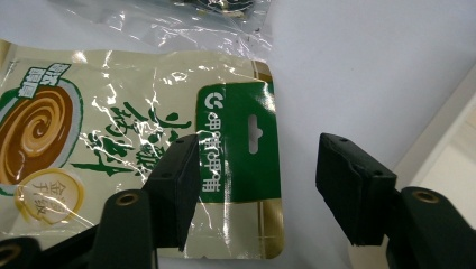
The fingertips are 3.7 cm off the tabletop.
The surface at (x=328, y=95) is 0.0 cm above the tabletop.
